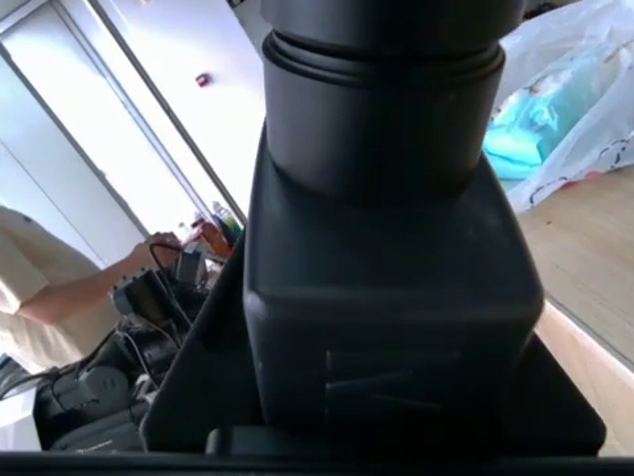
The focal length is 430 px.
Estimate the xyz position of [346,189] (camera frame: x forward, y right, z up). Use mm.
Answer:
(62, 4, 7)

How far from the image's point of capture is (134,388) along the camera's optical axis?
0.52 metres

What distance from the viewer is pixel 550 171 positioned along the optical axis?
41.0 centimetres

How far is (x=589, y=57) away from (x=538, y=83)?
60 mm

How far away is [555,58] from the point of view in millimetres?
500

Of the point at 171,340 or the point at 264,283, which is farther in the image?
the point at 171,340

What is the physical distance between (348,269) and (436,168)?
19 millimetres

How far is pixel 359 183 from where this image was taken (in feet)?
0.20

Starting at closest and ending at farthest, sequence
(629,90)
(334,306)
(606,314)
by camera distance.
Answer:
(334,306) → (606,314) → (629,90)

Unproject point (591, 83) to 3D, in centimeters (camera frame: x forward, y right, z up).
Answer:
(46.3, 29.6, 16.6)

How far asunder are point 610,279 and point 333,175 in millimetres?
344

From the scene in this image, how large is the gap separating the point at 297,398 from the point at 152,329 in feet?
1.61

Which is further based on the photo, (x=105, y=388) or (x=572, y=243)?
(x=105, y=388)

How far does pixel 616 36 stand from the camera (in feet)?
1.58

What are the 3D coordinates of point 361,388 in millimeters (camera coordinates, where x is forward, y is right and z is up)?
(62, 6, -22)

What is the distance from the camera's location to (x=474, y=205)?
0.06 m

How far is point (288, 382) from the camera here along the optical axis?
0.06 m

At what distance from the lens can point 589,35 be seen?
49.0cm

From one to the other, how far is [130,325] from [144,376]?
0.218 feet

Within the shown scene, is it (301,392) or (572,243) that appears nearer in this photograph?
(301,392)

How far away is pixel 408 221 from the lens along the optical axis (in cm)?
6.1

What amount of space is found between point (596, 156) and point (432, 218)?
0.41m

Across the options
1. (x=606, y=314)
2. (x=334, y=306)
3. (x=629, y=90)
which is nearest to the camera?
(x=334, y=306)
